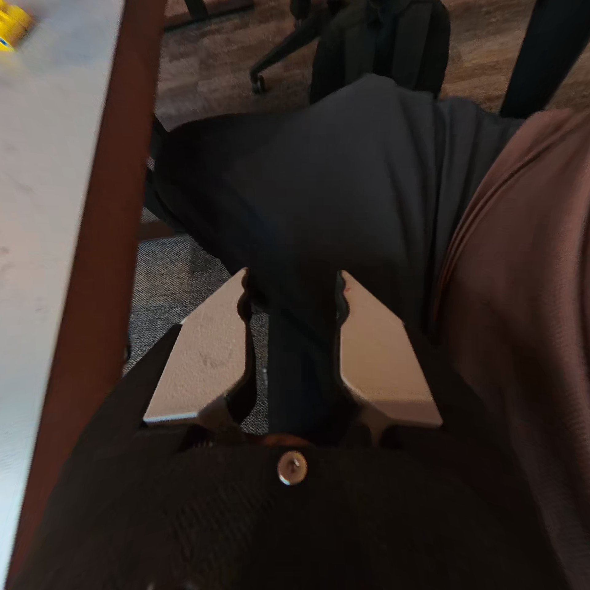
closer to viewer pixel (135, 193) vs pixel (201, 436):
Pixel (201, 436).
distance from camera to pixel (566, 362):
93 mm.
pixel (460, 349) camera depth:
138 mm.
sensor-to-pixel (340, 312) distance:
104 mm.
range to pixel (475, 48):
946 mm.
